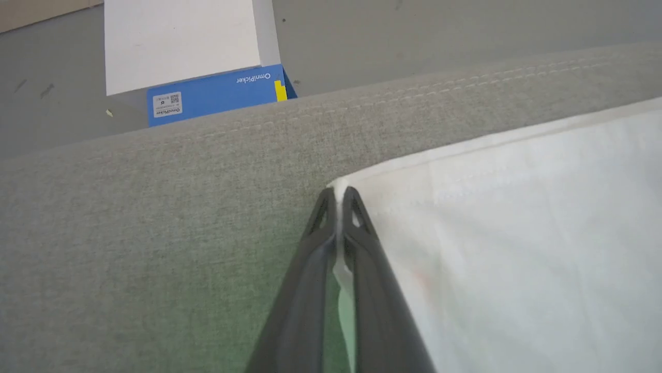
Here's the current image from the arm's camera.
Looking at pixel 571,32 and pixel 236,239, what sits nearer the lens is pixel 236,239.
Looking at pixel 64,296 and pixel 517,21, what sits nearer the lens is pixel 64,296.
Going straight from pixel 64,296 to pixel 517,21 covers 690 mm.
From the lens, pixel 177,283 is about 104 mm away.
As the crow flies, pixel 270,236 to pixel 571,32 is 673 mm.
